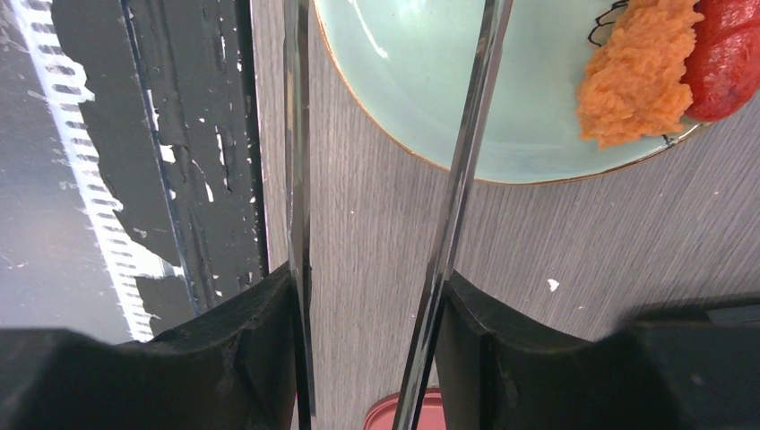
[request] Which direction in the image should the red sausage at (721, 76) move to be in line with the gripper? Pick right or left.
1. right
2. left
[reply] 2. left
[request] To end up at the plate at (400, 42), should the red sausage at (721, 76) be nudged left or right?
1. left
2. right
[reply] 1. left
